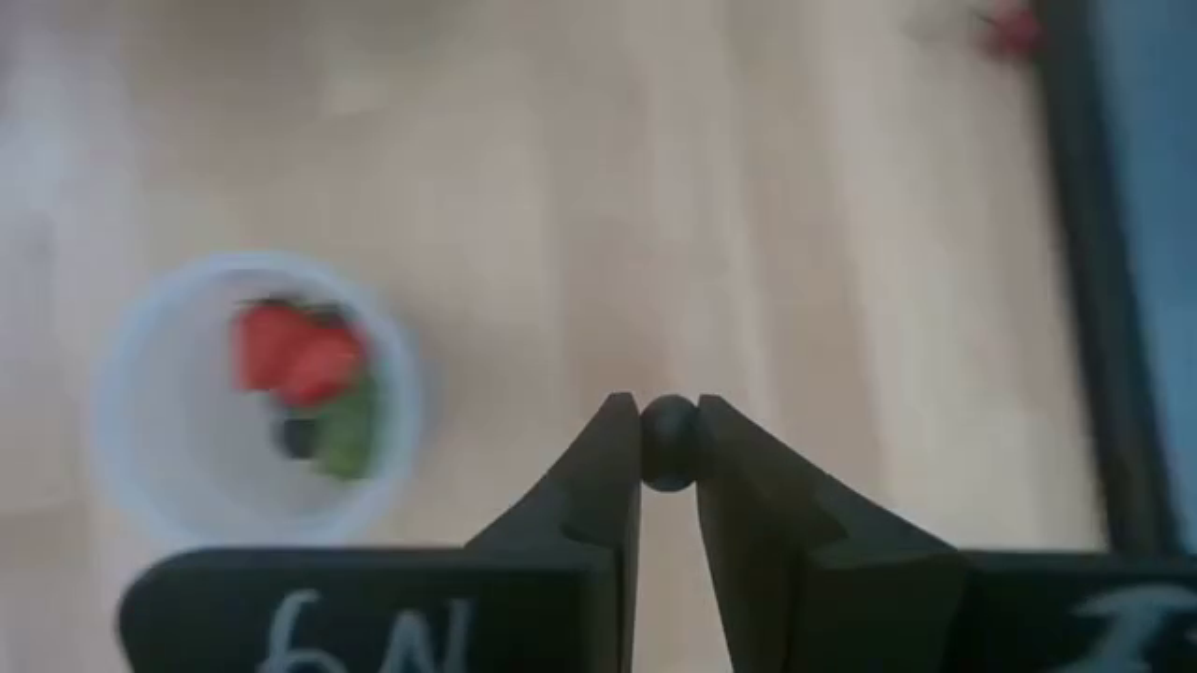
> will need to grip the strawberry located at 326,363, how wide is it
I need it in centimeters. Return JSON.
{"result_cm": 2.3}
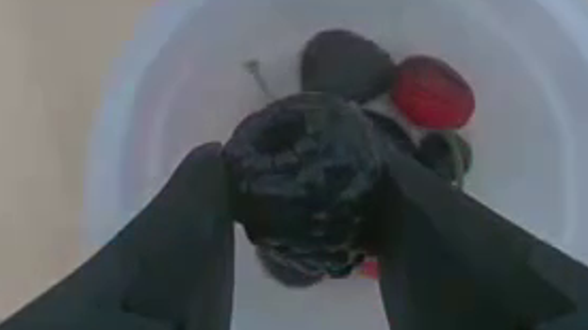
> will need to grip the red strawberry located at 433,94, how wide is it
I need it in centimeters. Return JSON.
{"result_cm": 2.1}
